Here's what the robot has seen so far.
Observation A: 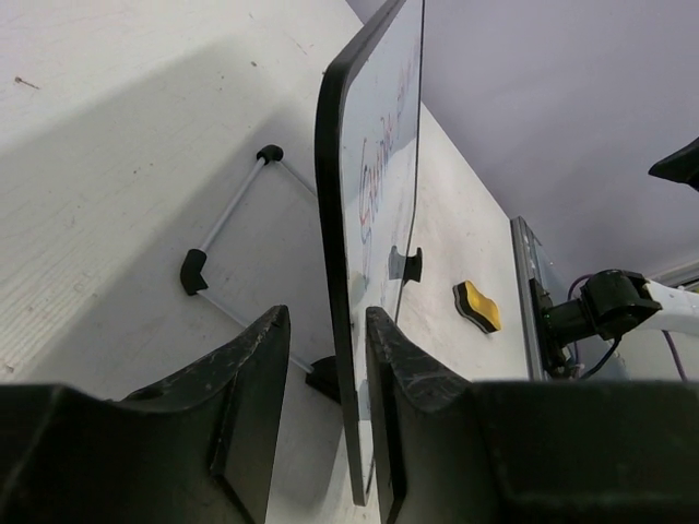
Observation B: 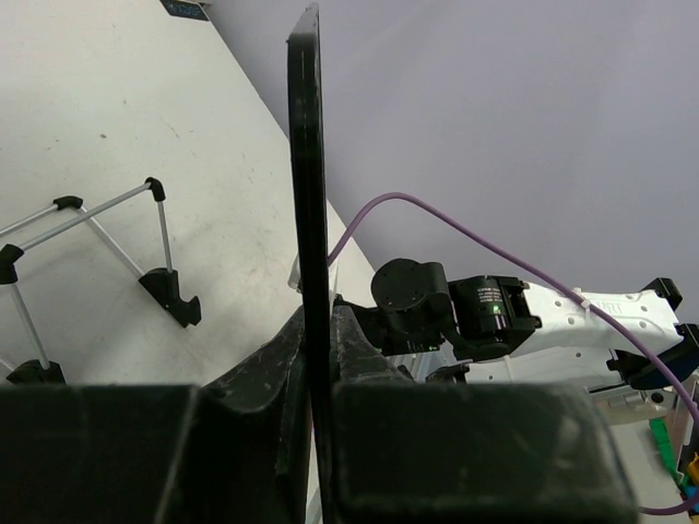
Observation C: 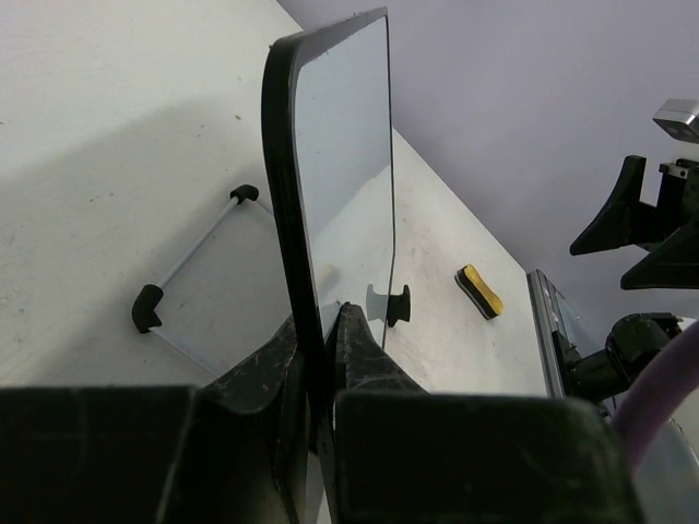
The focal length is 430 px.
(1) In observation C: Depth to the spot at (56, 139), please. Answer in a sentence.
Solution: It's about 9 inches away.
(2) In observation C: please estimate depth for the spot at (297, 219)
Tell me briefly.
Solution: About 3 inches.
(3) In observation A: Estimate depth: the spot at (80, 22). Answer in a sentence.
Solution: That's 10 inches.
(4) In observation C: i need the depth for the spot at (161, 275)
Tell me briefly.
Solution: 9 inches.
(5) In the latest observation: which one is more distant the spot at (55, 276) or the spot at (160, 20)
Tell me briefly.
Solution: Farther: the spot at (160, 20)
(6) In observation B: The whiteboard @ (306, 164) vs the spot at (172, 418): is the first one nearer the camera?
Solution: No.
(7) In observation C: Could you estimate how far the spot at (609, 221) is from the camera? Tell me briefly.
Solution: 19 inches or so.
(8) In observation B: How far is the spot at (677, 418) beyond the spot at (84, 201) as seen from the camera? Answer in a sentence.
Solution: The spot at (677, 418) is 15 inches farther back.
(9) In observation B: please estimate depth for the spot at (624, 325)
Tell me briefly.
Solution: Around 18 inches.
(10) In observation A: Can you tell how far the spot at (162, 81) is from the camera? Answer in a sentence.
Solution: It's about 11 inches away.
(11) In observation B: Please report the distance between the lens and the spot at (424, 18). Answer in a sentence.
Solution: I'd estimate 28 inches.
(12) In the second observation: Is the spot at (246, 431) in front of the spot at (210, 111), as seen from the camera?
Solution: Yes.
